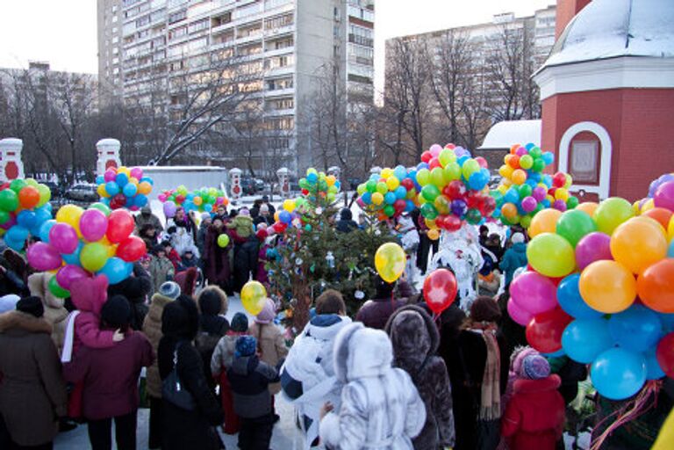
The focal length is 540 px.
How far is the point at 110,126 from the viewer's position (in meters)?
41.2

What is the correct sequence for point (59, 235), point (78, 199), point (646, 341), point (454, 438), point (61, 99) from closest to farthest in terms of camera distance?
point (646, 341), point (454, 438), point (59, 235), point (78, 199), point (61, 99)

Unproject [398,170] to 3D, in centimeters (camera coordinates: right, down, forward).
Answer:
(123, -109, 1077)

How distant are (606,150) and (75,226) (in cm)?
1303

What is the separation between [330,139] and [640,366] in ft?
103

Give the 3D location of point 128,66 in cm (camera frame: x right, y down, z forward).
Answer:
(-2862, -2175, 7425)

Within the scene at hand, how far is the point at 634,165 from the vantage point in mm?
13516

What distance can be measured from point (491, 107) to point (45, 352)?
114 ft

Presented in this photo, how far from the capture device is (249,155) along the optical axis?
3988 centimetres

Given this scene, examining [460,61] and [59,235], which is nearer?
[59,235]

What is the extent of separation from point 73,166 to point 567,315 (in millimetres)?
35493

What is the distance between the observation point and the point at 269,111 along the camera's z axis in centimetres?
4950

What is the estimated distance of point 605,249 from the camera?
287cm

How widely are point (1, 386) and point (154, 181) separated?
25.1m

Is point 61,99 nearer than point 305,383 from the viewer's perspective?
No

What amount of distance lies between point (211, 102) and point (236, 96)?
1723mm

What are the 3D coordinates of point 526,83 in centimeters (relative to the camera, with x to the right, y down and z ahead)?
(1159, -864, 3316)

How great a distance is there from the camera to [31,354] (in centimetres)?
380

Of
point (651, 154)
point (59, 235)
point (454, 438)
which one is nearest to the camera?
point (454, 438)

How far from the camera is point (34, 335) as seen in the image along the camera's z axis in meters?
3.85

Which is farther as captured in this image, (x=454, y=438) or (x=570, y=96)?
(x=570, y=96)

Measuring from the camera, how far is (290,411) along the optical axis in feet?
18.2

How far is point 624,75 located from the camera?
13.4 metres
